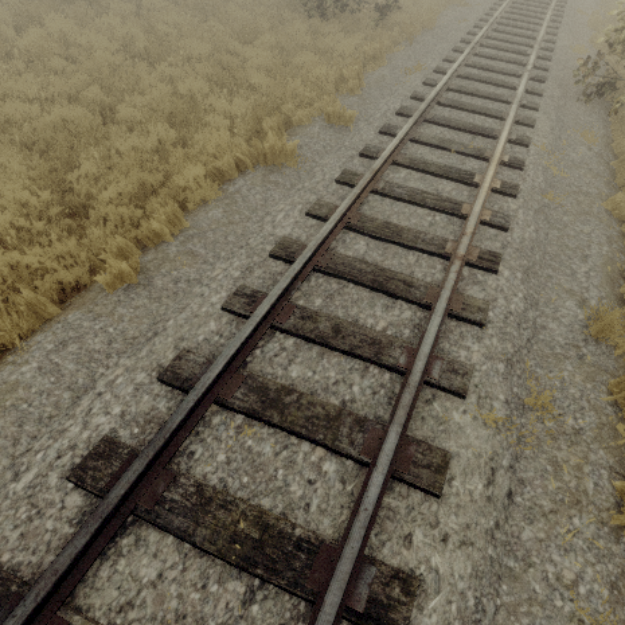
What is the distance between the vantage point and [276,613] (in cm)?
250

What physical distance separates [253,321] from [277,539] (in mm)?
1890

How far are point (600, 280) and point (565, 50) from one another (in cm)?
1108

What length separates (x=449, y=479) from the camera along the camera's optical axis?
10.4 feet

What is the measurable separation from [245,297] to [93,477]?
6.97 feet

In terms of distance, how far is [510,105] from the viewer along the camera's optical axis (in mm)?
9184

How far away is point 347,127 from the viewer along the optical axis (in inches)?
324

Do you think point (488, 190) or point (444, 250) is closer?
point (444, 250)

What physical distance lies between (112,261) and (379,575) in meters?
3.92

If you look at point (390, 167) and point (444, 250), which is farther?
point (390, 167)

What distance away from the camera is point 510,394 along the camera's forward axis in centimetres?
386

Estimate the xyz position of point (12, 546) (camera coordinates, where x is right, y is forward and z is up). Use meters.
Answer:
(-1.92, 2.74, -1.51)

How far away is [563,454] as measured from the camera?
3.52m

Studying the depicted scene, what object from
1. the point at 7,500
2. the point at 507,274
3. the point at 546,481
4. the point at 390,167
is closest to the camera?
the point at 7,500

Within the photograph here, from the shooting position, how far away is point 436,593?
259 centimetres

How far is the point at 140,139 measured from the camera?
7542 millimetres

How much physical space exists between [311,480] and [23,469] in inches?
83.2

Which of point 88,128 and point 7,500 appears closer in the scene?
point 7,500

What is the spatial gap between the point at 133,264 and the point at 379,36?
446 inches

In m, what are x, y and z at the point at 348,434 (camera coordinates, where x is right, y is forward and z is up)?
(0.30, 3.35, -0.99)

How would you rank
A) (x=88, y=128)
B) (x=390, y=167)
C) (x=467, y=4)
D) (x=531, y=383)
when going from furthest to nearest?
(x=467, y=4)
(x=88, y=128)
(x=390, y=167)
(x=531, y=383)

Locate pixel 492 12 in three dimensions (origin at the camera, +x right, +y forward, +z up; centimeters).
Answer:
(619, 1536, 1011)

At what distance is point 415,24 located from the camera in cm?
1363
